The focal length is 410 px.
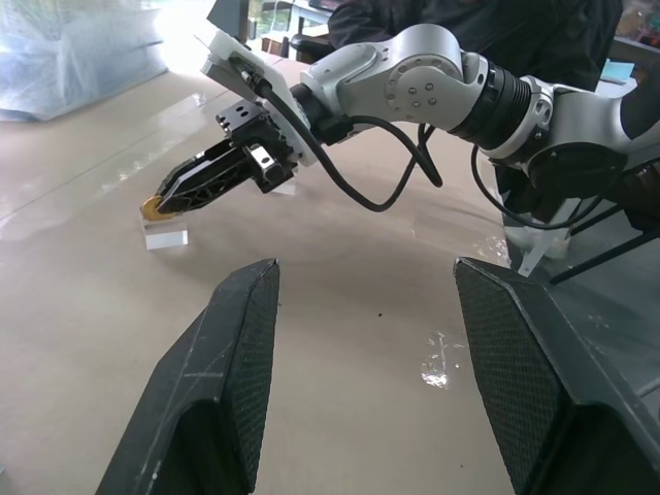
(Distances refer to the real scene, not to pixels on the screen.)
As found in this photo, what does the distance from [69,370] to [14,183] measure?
200 millimetres

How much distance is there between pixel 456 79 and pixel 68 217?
29.4 centimetres

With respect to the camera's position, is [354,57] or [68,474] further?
[354,57]

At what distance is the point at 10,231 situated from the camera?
276mm

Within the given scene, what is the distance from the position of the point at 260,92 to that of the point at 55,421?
0.201 meters

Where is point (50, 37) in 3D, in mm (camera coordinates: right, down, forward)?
(-267, -200, 377)

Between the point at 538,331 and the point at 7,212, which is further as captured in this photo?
the point at 7,212

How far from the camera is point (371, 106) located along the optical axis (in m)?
0.283

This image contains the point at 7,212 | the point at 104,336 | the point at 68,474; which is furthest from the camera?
the point at 7,212

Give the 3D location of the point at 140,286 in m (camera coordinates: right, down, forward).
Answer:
(-0.124, 0.024, 0.260)

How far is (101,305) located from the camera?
0.794 ft

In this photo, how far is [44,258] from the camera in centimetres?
26.3

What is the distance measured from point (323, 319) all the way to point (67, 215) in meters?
0.208

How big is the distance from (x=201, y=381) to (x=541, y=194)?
34.5cm

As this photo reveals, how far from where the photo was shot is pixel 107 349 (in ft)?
0.724

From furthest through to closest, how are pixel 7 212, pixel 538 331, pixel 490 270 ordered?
1. pixel 7 212
2. pixel 490 270
3. pixel 538 331

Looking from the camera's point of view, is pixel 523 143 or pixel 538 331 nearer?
pixel 538 331

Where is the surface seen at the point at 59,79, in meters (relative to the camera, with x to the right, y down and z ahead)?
(-0.268, -0.166, 0.392)

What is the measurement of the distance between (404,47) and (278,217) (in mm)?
160

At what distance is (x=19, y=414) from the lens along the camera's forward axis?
0.608 ft

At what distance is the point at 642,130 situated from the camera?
0.276 metres

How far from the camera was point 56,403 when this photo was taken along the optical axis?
0.192 m

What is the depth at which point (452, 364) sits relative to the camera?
25.8 cm
